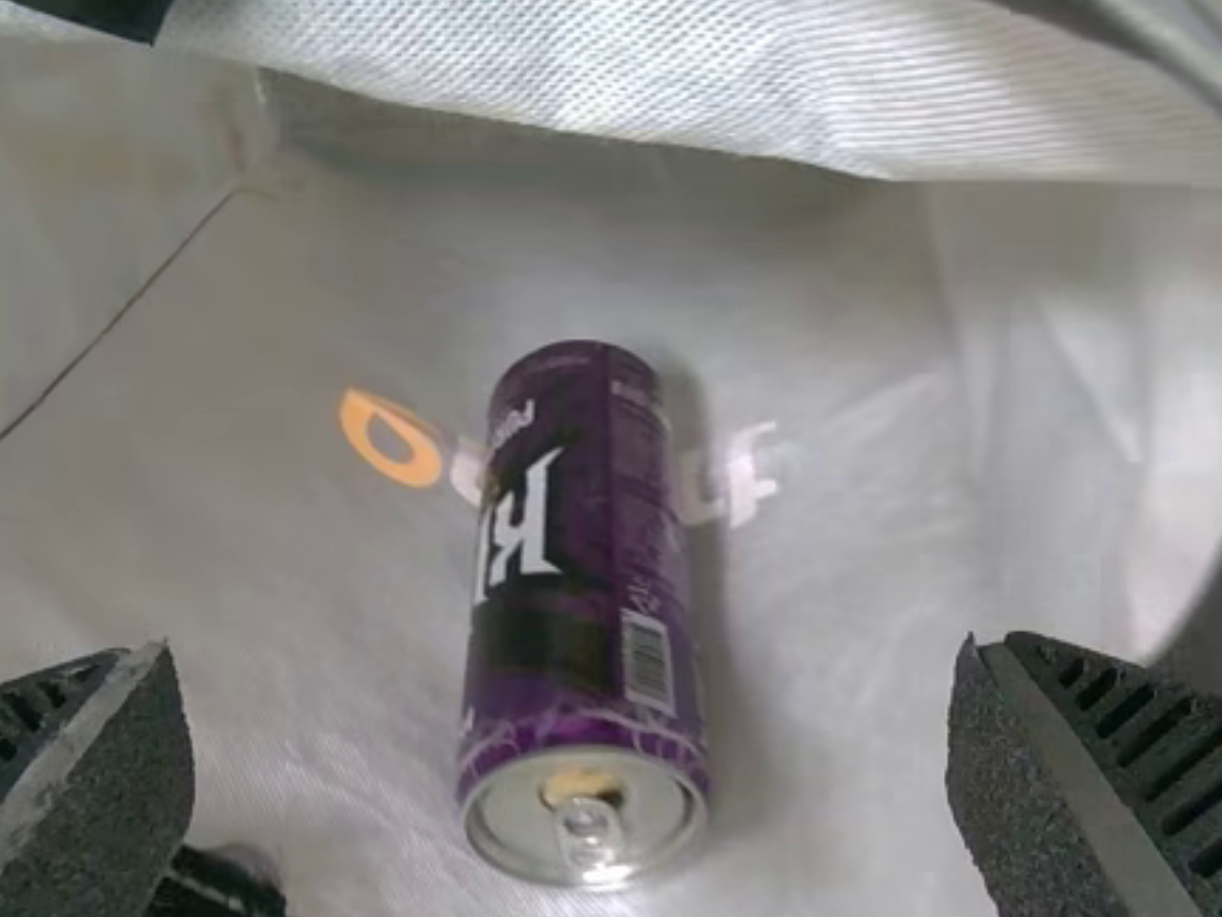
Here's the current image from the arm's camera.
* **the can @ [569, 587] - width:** 5.4 centimetres
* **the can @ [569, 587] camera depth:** 27.1 centimetres
